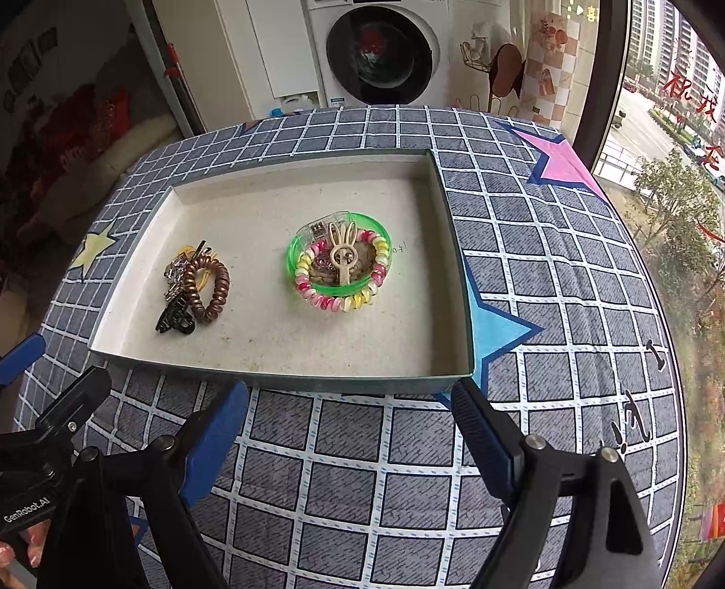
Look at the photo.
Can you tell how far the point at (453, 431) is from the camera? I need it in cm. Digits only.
15.2
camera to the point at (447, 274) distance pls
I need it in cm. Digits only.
19.9
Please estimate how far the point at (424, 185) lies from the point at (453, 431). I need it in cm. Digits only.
21.4
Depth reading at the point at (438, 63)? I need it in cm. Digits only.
97.0
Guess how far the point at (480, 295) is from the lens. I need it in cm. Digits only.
19.9
